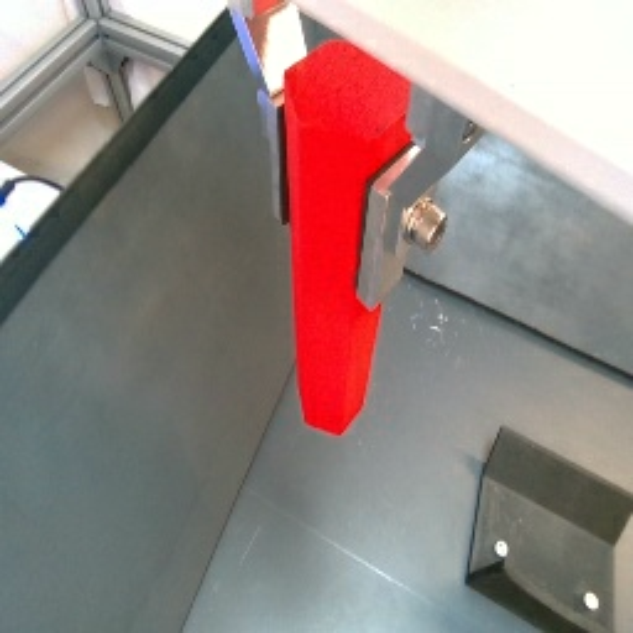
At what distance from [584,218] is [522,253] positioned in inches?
2.51

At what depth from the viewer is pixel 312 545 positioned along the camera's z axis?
34.5 centimetres

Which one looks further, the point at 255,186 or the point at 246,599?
the point at 255,186

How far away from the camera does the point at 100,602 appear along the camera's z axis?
27.0 centimetres

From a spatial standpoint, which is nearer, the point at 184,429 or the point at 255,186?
the point at 184,429

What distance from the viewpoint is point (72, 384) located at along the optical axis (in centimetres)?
26.5

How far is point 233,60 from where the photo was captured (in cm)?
37.6

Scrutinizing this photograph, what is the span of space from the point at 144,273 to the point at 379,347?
248mm

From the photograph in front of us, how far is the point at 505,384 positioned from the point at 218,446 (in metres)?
0.30

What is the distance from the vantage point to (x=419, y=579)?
0.34 metres

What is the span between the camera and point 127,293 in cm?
29.5

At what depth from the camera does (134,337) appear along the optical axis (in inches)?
11.67

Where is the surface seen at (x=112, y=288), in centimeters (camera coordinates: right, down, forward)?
(-14.6, -1.8, 28.7)

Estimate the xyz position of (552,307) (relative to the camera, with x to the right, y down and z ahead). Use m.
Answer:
(0.271, -0.010, 0.427)

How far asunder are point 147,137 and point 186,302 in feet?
0.35

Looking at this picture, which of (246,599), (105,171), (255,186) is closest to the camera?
(105,171)

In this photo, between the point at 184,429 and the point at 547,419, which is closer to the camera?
the point at 184,429

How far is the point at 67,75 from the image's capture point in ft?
2.23

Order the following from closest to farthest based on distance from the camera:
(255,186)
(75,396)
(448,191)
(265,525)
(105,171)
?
(75,396)
(105,171)
(265,525)
(255,186)
(448,191)

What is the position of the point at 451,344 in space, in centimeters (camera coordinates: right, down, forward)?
(16.0, 2.2, 43.4)

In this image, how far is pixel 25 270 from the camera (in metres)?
0.25

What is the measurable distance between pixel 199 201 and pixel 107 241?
0.08 meters

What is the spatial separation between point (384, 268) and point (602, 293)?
0.40 metres
